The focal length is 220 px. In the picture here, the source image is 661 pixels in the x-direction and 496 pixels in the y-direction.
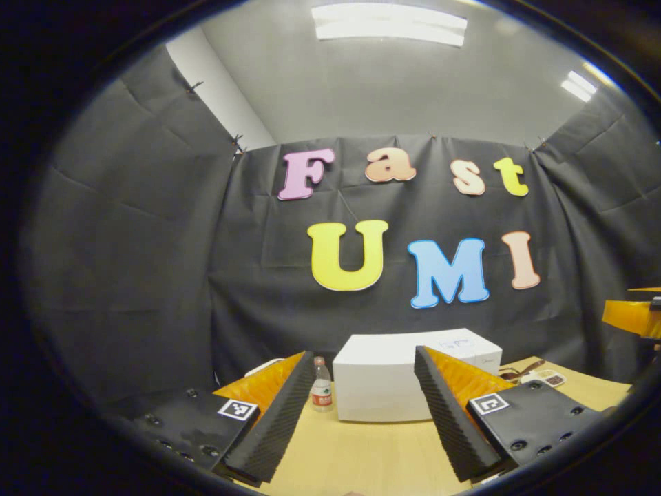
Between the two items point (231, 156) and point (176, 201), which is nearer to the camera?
point (176, 201)

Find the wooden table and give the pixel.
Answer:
[366,455]

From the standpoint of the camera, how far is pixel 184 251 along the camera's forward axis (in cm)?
80.8

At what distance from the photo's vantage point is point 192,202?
876mm

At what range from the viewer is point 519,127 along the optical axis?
1.42m

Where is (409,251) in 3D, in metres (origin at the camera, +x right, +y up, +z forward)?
(0.333, -0.014, 0.890)

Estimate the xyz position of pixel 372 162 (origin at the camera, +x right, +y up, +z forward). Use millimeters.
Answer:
(213, 517, 1079)

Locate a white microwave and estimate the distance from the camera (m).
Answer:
(388, 379), 0.428 m

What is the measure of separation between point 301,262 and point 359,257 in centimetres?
24.6

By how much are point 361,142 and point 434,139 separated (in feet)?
1.50

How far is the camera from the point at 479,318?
28.87 inches

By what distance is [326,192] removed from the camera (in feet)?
3.52

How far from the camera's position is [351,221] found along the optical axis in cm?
98.1

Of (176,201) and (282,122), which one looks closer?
(176,201)

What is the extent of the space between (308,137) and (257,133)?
714mm

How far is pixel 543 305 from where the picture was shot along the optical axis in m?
0.64

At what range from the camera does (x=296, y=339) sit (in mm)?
844

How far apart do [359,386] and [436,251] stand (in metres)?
0.69

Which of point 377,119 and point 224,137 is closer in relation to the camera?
point 224,137

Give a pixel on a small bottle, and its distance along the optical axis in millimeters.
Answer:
(321, 393), 528 millimeters
